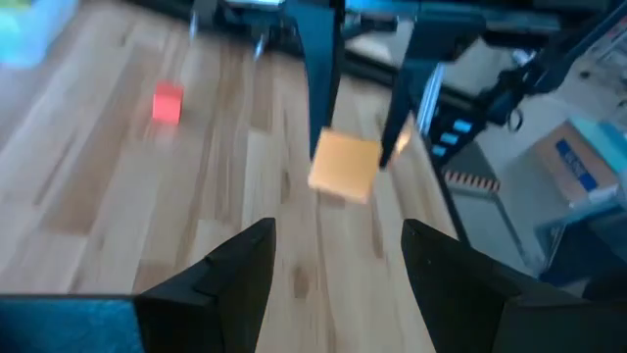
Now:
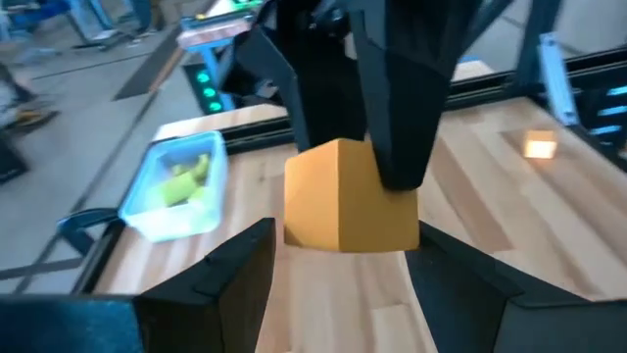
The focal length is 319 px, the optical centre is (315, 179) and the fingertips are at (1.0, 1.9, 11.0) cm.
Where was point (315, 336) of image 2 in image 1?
[125, 229]
